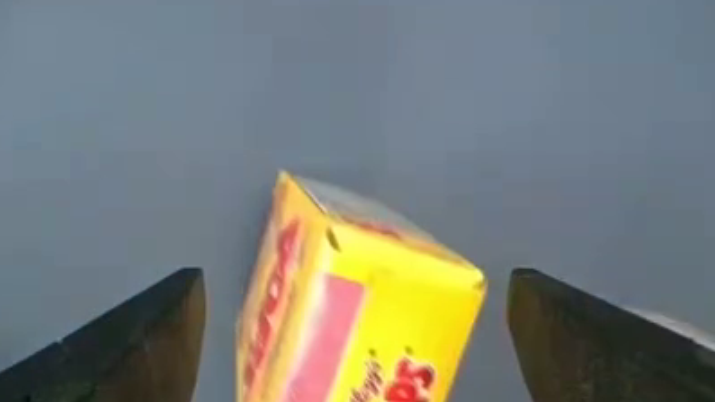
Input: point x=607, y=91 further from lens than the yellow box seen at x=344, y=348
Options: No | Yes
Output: Yes
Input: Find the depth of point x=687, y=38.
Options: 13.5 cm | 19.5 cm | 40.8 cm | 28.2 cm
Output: 28.2 cm
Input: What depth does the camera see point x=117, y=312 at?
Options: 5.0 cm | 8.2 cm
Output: 8.2 cm
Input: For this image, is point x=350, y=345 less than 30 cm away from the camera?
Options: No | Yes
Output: Yes
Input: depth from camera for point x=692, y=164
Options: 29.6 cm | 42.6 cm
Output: 29.6 cm
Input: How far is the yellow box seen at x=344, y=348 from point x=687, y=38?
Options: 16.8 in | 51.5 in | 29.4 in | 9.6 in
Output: 9.6 in
